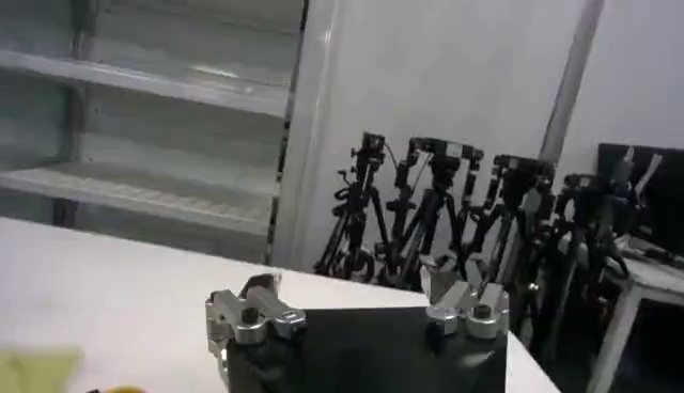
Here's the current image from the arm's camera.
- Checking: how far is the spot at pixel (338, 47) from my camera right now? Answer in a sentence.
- The depth of the spot at pixel (338, 47) is 151 cm.
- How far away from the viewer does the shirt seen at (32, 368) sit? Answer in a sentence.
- Relative to the camera, the shirt seen at (32, 368) sits at a depth of 33 cm.
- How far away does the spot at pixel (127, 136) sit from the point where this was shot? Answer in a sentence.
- The distance from the camera to the spot at pixel (127, 136) is 142 cm.
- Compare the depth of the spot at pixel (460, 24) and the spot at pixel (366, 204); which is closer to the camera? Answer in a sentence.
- Of the spot at pixel (460, 24) and the spot at pixel (366, 204), the lower depth value goes to the spot at pixel (366, 204).
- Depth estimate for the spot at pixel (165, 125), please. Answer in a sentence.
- The scene depth at the spot at pixel (165, 125) is 141 cm.
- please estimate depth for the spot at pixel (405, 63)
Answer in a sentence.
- The range from the camera to the spot at pixel (405, 63) is 153 cm.
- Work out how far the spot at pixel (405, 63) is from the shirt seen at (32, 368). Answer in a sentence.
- Between the spot at pixel (405, 63) and the shirt seen at (32, 368), the distance is 153 cm.
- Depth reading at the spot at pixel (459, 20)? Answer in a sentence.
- The spot at pixel (459, 20) has a depth from the camera of 150 cm.
